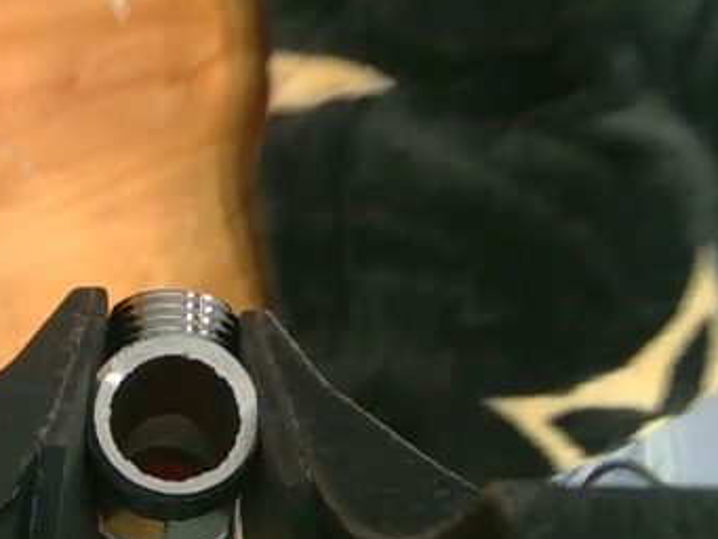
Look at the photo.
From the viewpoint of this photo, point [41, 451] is 8.1 centimetres away.
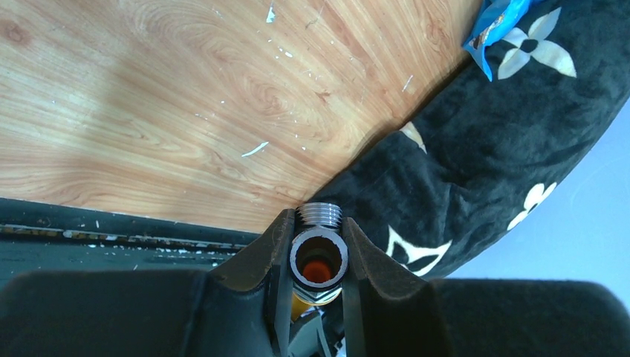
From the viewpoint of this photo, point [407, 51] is 42.2 centimetres away.
